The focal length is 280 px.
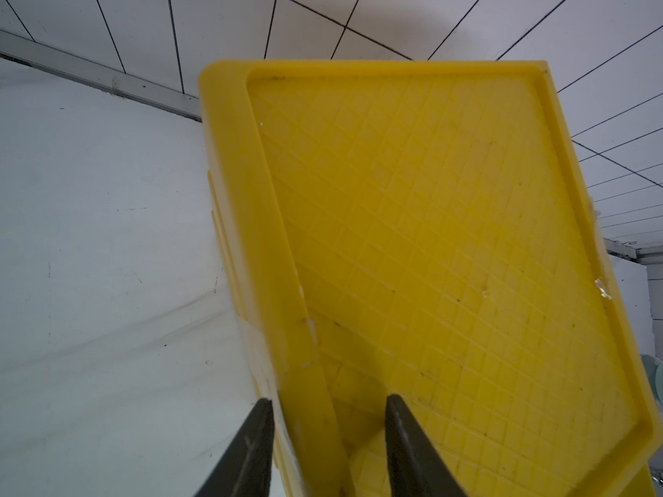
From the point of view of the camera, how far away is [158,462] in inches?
9.48

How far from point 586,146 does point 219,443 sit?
50.5 cm

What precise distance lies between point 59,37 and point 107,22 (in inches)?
2.43

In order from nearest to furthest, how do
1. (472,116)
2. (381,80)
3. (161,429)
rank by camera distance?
(381,80) → (472,116) → (161,429)

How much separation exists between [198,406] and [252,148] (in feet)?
0.864

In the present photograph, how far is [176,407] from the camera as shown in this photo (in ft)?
0.828

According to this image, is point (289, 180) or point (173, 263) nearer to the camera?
point (289, 180)

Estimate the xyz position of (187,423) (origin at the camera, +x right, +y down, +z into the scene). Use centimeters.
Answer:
(-13.4, 15.2, 25.4)

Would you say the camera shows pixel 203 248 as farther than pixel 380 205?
Yes

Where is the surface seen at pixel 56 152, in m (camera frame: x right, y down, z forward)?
(-0.255, -0.083, 0.248)

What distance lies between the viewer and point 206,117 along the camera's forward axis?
9.1cm

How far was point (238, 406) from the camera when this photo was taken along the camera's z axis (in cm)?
27.3

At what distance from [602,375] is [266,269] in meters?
0.184

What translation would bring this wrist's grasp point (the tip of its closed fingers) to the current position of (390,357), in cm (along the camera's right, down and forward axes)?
(2.4, -1.5, 0.2)

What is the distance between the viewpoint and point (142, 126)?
279 mm

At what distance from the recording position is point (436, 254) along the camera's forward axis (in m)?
0.115

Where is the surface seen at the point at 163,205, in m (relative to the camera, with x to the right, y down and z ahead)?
(-0.169, -0.041, 0.275)

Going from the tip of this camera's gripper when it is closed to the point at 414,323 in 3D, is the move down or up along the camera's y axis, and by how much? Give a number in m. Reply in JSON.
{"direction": "up", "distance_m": 0.025}

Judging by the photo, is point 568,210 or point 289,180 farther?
point 568,210

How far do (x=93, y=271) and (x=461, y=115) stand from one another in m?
0.308

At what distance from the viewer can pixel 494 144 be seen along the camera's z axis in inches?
5.71

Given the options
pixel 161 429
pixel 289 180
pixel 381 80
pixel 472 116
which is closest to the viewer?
pixel 289 180

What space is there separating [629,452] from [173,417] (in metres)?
0.316

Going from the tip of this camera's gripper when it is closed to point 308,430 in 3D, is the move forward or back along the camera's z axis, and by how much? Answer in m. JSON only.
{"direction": "back", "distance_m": 0.020}

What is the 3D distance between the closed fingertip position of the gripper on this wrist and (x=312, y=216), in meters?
0.061

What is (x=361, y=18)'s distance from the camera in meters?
0.229

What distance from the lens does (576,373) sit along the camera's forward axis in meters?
0.141
